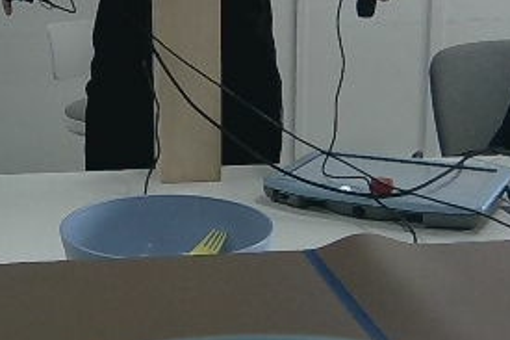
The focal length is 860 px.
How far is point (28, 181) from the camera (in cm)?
132.1
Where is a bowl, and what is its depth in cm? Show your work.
Pixel: (145, 223)
Edge pixels: (60, 230), (269, 220)
Apparent span = √((269 − 60)² + (230 − 220)²) = 209 px
True span ≈ 19.6 cm
Depth = focal length × true span / apparent span = 860 × 19.6 / 209 = 80.7 cm
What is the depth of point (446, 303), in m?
0.595
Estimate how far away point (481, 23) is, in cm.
264.9
